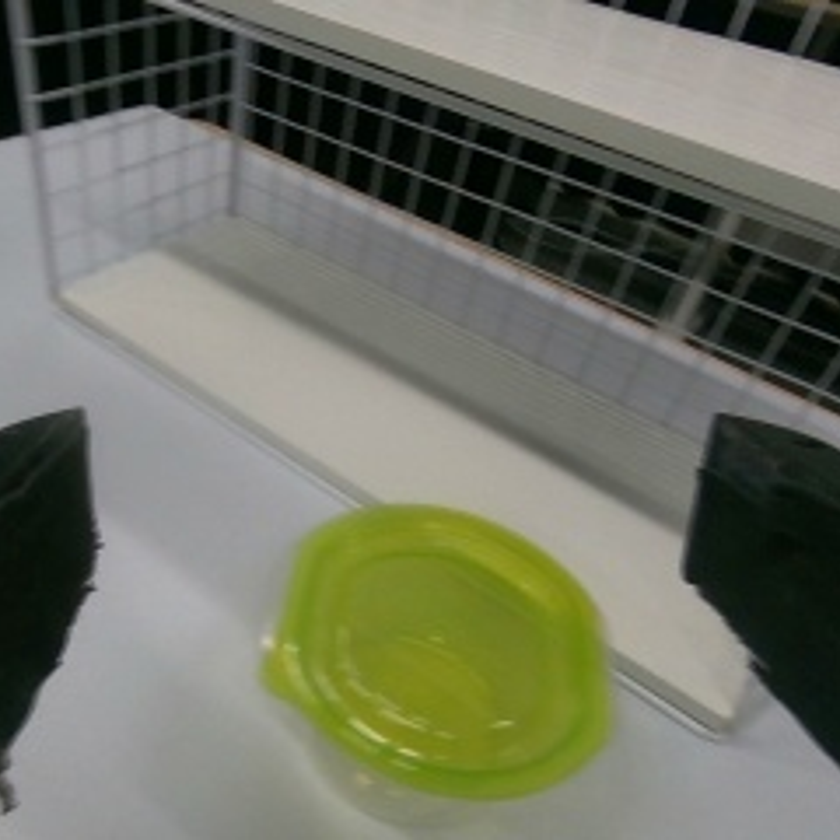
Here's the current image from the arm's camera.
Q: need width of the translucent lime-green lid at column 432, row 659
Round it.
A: Somewhere near 0.10 m.
